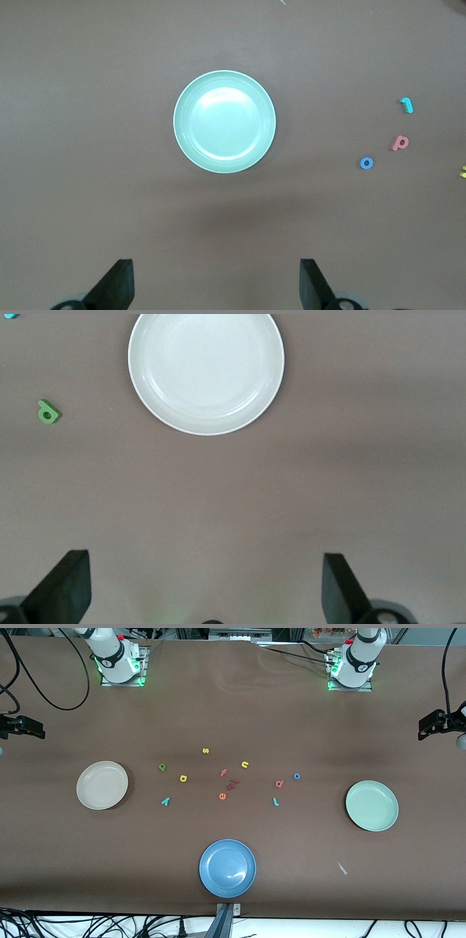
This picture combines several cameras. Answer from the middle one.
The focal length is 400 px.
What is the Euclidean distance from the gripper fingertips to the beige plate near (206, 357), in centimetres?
38.8
